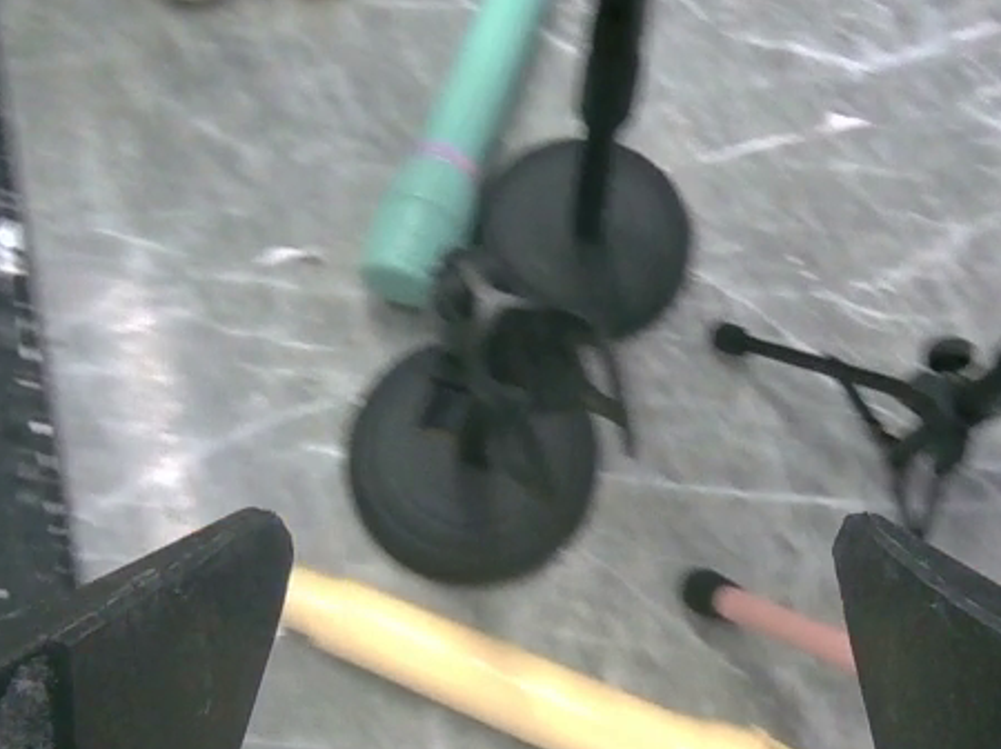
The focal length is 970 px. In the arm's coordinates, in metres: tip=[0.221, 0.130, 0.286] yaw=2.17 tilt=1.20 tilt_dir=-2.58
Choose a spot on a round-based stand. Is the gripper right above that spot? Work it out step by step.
Round-based stand: pixel (452, 516)
Where the gripper would land: (522, 669)
Offset right in the picture ≈ -0.031 m
Offset up in the picture ≈ 0.065 m
Picture right, in the arm's axes = (cos(yaw), sin(yaw)) = (cos(2.17), sin(2.17)) = (-0.564, 0.826)
Picture up, in the arm's axes = (-sin(yaw), cos(yaw)) = (-0.826, -0.564)
Move = offset right × picture right + offset up × picture up = -0.031 × (-0.564, 0.826) + 0.065 × (-0.826, -0.564) = (-0.036, -0.062) m
Goal = tip + move = (0.221, 0.130) + (-0.036, -0.062) = (0.185, 0.068) m
Length of the move = √((-0.036)² + (-0.062)²) = 0.072 m
Lined up (within 0.02 m)? 0.072 ≥ 0.02, so no
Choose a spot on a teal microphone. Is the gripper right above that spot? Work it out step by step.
Teal microphone: pixel (425, 210)
Where the gripper would land: (522, 669)
Offset right in the picture ≈ -0.048 m
Offset up in the picture ≈ 0.200 m
Picture right, in the arm's axes = (cos(yaw), sin(yaw)) = (cos(2.17), sin(2.17)) = (-0.564, 0.826)
Picture up, in the arm's axes = (-sin(yaw), cos(yaw)) = (-0.826, -0.564)
Move = offset right × picture right + offset up × picture up = -0.048 × (-0.564, 0.826) + 0.200 × (-0.826, -0.564) = (-0.138, -0.152) m
Goal = tip + move = (0.221, 0.130) + (-0.138, -0.152) = (0.083, -0.022) m
Length of the move = √((-0.138)² + (-0.152)²) = 0.205 m
Lined up (within 0.02 m)? 0.205 ≥ 0.02, so no
